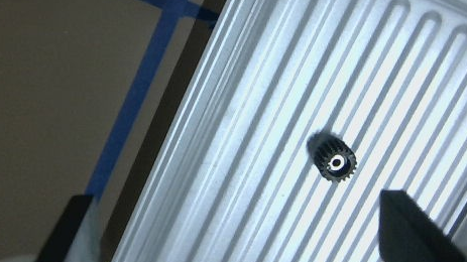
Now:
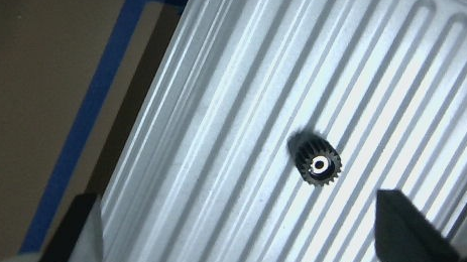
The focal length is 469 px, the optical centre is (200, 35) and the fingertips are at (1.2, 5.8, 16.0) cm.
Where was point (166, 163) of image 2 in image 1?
[197, 162]
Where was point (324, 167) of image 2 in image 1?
[340, 165]
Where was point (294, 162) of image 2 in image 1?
[313, 160]
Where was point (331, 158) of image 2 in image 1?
[347, 157]
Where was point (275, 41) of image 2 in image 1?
[296, 51]
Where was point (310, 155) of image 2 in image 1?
[328, 154]
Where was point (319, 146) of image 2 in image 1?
[336, 146]
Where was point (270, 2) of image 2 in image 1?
[292, 17]
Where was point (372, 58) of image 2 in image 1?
[384, 66]
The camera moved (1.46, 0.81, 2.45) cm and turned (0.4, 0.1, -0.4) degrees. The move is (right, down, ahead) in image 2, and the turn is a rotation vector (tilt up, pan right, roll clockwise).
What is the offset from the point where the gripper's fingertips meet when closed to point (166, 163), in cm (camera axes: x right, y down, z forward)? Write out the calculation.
Same point in image 1: (197, 162)
Lens distortion: small
With the camera's turn undone = (197, 162) rotated by (-0.4, -0.1, 0.4) degrees = (195, 165)
Shift in x = 195 - 166 = 29 px
Pixels from centre = 195 - 200 = -5 px
Depth = (focal length · move right - pixels from centre · move ahead) / shift = (469 · 1.46 - (-5) · 2.45) / 29 = (684.74 - (-12.25)) / 29 = 696.99 / 29 = 24.0 cm
Right of the camera = (x - centre x) · depth / focal length = (166 - 200) · 24.0 / 469 = -1.7 cm
Down from the camera = (y - centre y) · depth / focal length = (163 - 35) · 24.0 / 469 = 6.6 cm
From the fingertips = (right, down, depth) - fingertips = (-1.7, 6.6, 24.0) - (1.2, 5.8, 16.0) = (-2.9, 0.8, 8.0) cm
Would closing now pinch that exact spot? no
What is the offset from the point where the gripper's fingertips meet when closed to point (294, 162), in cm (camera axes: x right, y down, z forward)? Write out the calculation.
Same point in image 1: (313, 160)
Lens distortion: small
With the camera's turn undone = (313, 160) rotated by (-0.4, -0.1, 0.4) degrees = (311, 164)
Shift in x = 311 - 294 = 17 px
Pixels from centre = 311 - 200 = 111 px
Depth = (focal length · move right - pixels from centre · move ahead) / shift = (469 · 1.46 - 111 · 2.45) / 17 = (684.74 - 271.95) / 17 = 412.79 / 17 = 24.3 cm
Right of the camera = (x - centre x) · depth / focal length = (294 - 200) · 24.3 / 469 = 4.9 cm
Down from the camera = (y - centre y) · depth / focal length = (162 - 35) · 24.3 / 469 = 6.6 cm
From the fingertips = (right, down, depth) - fingertips = (4.9, 6.6, 24.3) - (1.2, 5.8, 16.0) = (3.7, 0.8, 8.3) cm
Would closing now pinch that exact spot? no
